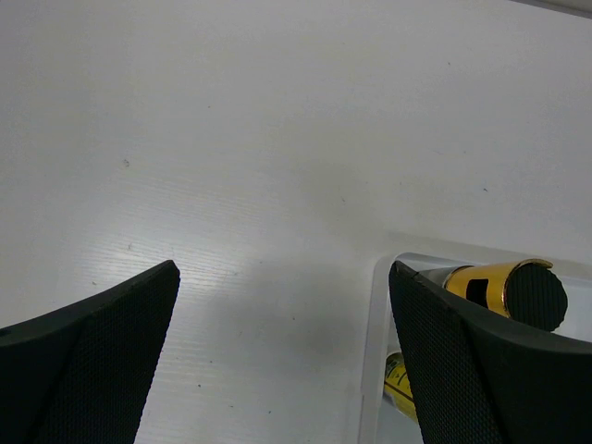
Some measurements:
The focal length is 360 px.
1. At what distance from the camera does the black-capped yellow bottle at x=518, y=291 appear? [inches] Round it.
7 in
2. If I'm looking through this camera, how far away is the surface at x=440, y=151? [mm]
390 mm
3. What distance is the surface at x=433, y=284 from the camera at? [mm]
109 mm
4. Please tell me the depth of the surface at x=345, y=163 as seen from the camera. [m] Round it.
0.37 m
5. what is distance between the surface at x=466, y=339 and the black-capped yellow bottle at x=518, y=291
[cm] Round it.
14 cm
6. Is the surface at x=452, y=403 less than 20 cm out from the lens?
yes
